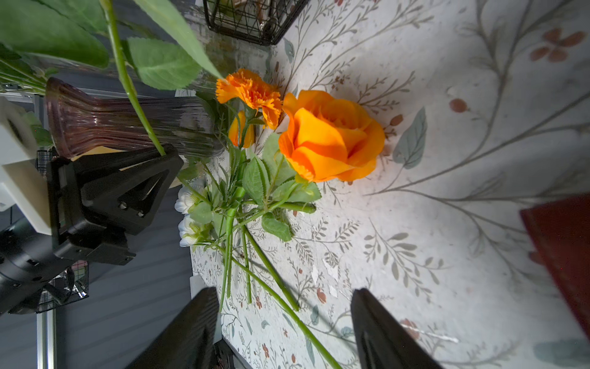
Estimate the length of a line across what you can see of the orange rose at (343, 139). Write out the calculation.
Physical size ≈ 6.3 cm
Opposite edges: (285, 132), (383, 144)
Size in pixels = √((383 - 285)² + (144 - 132)²) = 99 px
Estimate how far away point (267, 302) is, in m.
0.29
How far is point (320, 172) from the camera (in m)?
0.12
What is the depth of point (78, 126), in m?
0.26
